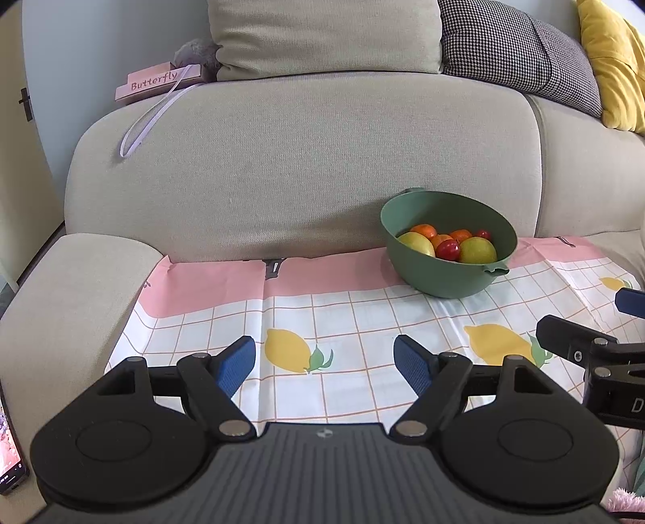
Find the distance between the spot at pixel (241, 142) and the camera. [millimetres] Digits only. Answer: 418
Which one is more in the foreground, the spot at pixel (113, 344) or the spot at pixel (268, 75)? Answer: spot at pixel (113, 344)
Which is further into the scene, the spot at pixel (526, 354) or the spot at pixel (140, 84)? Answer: spot at pixel (140, 84)
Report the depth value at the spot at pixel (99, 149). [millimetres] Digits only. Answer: 397
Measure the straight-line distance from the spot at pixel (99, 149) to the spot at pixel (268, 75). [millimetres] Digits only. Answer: 331
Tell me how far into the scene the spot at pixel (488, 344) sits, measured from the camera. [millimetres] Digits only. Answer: 307
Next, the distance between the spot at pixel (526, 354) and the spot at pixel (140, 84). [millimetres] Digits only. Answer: 758
